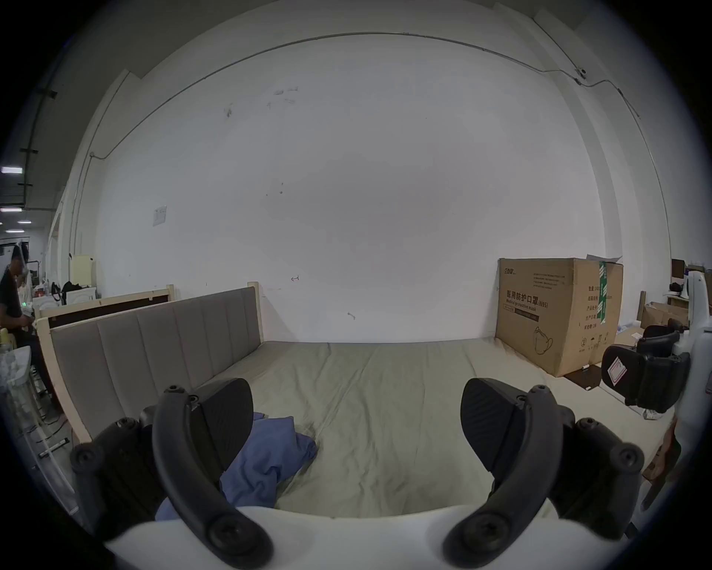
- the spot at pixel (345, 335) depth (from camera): 1.23 m
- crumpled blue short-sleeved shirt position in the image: (267, 459)
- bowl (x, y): No bowl in this image
